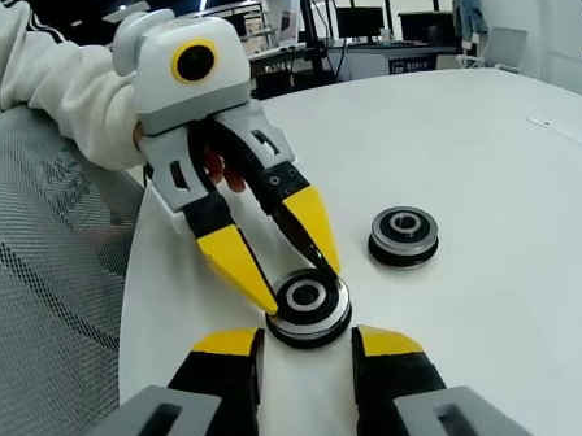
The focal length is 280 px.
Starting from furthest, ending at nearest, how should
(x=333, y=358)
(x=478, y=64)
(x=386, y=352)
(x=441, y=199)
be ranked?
(x=478, y=64), (x=441, y=199), (x=333, y=358), (x=386, y=352)

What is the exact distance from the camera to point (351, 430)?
0.087m

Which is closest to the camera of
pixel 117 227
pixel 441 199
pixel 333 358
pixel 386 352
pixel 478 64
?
pixel 386 352

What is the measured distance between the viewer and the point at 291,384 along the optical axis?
110mm

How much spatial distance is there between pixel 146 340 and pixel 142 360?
1.4 centimetres

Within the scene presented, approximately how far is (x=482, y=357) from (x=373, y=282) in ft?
0.250

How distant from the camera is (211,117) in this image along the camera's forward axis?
16.7 centimetres

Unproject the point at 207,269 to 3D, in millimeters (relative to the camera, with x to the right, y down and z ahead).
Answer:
(-58, 36, 183)

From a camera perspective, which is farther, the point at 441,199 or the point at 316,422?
the point at 441,199

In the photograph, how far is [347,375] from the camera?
0.356 ft

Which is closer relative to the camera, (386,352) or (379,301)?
(386,352)

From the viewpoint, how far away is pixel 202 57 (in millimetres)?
129

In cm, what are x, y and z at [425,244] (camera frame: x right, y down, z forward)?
(7.5, 1.6, 14.0)

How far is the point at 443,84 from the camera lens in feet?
1.701

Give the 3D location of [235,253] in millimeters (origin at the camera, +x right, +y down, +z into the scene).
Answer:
(-26, 17, 125)

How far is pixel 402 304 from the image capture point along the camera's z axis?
133 mm

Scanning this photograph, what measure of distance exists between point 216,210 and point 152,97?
76 millimetres

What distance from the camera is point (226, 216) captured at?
132 millimetres

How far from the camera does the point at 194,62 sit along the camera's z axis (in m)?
0.129

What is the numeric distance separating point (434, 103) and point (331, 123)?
0.671 ft

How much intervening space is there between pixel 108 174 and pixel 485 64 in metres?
2.531

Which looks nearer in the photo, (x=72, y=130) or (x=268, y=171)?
(x=268, y=171)

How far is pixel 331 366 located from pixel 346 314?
2.6 cm
